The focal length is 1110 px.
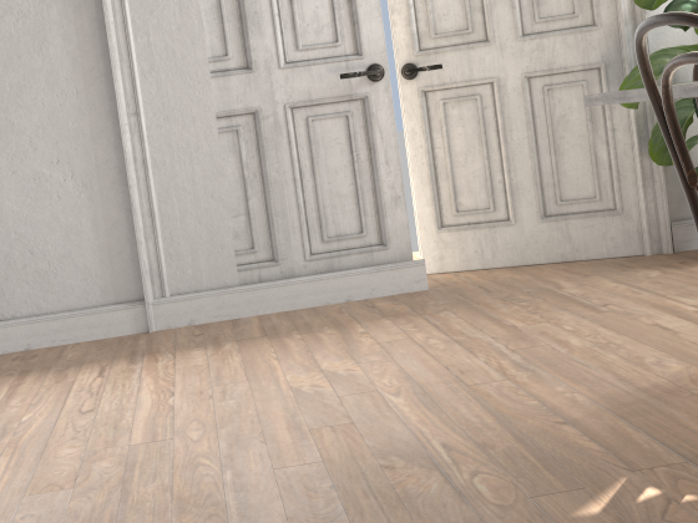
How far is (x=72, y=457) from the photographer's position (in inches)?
117

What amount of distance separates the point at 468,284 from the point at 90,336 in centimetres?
167

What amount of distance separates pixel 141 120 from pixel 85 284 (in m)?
0.75

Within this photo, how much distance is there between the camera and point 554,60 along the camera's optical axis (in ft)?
16.7

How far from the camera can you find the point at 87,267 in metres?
4.74

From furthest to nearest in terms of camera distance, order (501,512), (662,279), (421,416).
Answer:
(662,279)
(421,416)
(501,512)

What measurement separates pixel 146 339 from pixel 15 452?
5.03ft

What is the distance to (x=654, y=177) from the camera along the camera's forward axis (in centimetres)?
506

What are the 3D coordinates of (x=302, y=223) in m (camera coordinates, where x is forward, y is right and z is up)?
(4.88, -0.21, 0.17)

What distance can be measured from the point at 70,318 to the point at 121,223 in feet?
1.51

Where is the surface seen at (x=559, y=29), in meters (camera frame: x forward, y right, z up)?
(5.07, 0.97, 1.07)

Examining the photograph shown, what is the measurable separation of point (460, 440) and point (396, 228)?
91.4 inches

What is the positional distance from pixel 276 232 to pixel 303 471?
7.69ft

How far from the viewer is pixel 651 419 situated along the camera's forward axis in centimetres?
268

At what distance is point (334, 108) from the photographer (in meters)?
4.87

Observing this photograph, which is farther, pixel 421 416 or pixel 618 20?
pixel 618 20

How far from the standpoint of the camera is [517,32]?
5.10 metres

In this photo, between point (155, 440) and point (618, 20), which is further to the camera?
point (618, 20)

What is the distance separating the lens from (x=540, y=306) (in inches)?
166

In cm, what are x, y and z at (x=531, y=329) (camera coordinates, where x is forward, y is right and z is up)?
(384, 63, -23)

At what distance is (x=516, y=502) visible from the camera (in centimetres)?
225

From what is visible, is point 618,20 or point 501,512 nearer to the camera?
point 501,512

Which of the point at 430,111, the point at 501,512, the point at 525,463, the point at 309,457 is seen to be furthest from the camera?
the point at 430,111
